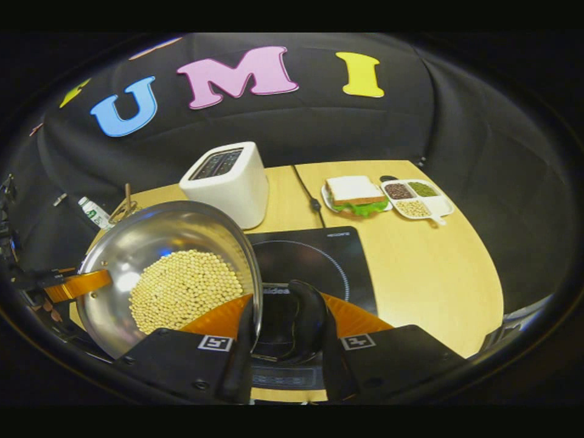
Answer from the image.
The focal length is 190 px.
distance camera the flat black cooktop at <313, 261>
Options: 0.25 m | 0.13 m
0.25 m
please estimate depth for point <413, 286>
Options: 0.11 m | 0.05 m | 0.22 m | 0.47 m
0.22 m
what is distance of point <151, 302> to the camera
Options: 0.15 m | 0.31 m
0.15 m
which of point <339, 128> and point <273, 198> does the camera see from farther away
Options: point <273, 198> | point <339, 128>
point <339, 128>
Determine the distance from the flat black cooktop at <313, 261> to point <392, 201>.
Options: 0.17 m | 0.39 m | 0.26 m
0.26 m
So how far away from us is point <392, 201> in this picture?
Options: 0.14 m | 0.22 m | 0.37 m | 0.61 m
0.37 m
